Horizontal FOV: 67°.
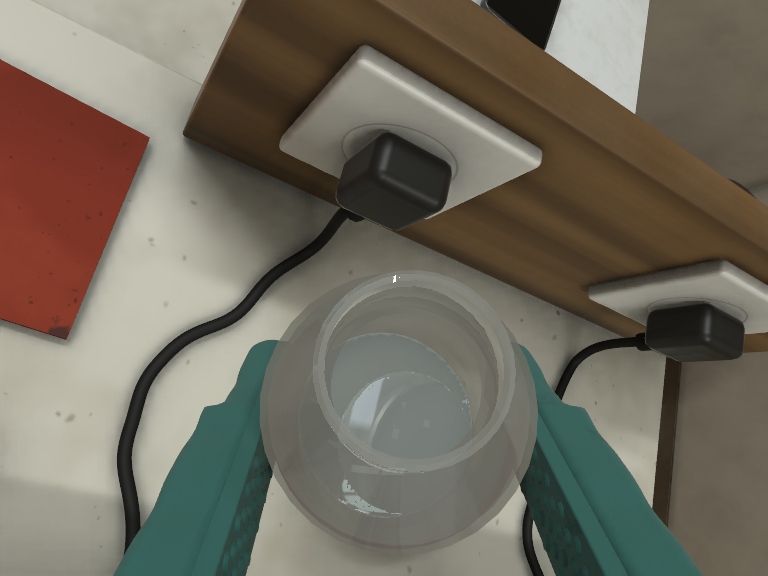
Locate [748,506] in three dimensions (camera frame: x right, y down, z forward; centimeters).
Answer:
(81.3, 48.7, 130.1)

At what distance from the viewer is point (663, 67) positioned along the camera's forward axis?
4.100ft

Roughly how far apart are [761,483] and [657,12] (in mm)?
1028

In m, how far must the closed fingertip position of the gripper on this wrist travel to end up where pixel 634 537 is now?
0.087

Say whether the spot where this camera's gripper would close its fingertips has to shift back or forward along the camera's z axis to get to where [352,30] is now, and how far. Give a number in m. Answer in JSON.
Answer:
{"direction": "forward", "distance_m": 0.027}

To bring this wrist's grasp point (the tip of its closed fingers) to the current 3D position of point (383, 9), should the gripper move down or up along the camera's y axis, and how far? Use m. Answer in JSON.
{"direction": "up", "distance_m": 0.110}

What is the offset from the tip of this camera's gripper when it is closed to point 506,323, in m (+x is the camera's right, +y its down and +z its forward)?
(0.078, 0.000, 0.211)

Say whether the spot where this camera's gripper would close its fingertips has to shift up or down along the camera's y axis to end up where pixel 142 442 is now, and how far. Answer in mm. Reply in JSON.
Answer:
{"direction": "down", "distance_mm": 47}

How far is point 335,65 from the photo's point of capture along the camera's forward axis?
0.213 meters

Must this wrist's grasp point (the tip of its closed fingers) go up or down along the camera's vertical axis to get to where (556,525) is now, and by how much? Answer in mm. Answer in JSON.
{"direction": "down", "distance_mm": 19}

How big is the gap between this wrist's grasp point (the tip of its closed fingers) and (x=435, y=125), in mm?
99

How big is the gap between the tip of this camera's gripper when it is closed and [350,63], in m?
0.106

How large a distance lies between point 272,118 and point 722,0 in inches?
44.97

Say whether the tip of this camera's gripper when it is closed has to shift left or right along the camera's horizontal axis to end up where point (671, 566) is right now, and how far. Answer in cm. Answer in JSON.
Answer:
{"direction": "right", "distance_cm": 4.0}

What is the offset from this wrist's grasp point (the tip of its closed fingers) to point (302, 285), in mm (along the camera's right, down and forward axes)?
(-45, -24, 147)

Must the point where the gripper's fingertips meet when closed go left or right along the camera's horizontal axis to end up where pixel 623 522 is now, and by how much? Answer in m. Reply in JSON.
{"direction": "right", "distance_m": 0.036}

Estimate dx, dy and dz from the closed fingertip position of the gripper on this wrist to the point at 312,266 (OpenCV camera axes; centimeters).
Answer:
(-4.0, -3.5, 15.1)

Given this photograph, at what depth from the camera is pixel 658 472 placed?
1.505 metres

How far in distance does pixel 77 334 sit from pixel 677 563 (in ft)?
0.818

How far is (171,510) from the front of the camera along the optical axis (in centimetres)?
9.4
